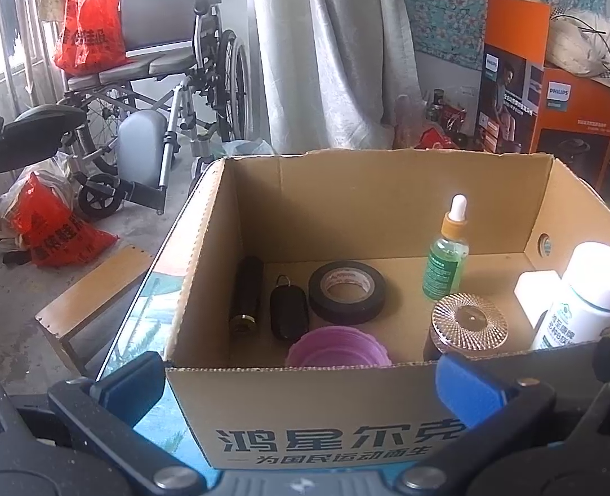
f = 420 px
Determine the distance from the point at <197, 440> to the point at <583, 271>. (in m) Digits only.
0.265
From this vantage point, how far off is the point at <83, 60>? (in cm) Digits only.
112.8
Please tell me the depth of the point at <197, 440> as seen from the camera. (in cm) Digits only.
22.3
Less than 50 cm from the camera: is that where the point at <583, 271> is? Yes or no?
Yes.
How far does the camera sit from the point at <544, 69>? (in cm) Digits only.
116.2
